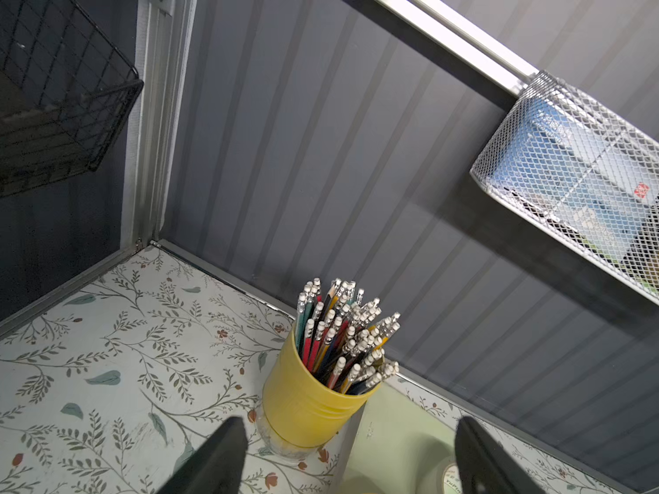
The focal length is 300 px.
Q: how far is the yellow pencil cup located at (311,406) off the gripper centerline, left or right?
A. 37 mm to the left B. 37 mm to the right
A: A
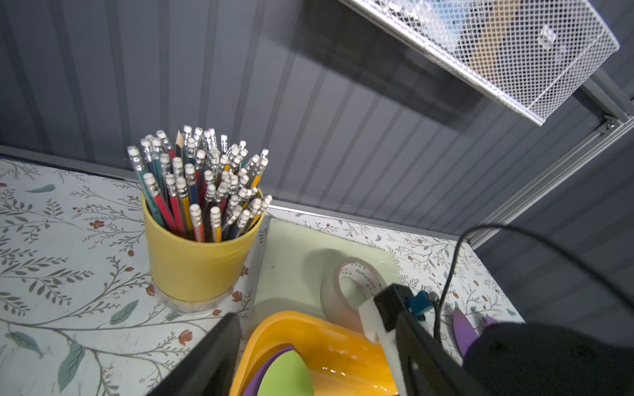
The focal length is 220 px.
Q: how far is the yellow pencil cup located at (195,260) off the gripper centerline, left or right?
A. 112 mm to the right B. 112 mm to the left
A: B
